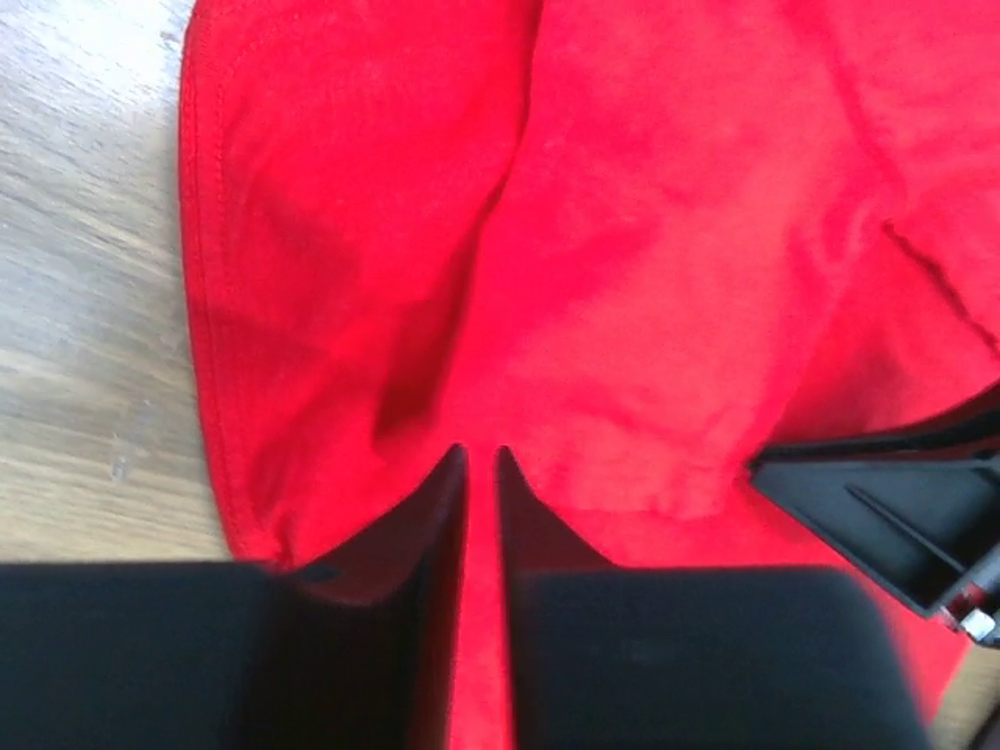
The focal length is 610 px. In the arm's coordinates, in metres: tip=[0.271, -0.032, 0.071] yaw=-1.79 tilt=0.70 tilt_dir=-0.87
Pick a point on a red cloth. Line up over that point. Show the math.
Red cloth: at (627, 241)
Where the gripper would land: (412, 397)
Error right in the image ≈ 0.079 m
Error up in the image ≈ 0.043 m
Image right, in the arm's axes = (cos(yaw), sin(yaw)) = (cos(-1.79), sin(-1.79)) = (-0.217, -0.976)
Image up, in the arm's axes = (-sin(yaw), cos(yaw)) = (0.976, -0.217)
Move = error right × image right + error up × image up = 0.079 × (-0.217, -0.976) + 0.043 × (0.976, -0.217) = (0.025, -0.086) m
New position = tip + move = (0.271, -0.032) + (0.025, -0.086) = (0.296, -0.118) m
Distance to move = √(0.025² + (-0.086)²) = 0.090 m
Lined up before moving (within 0.02 m)? 0.090 ≥ 0.02, so no
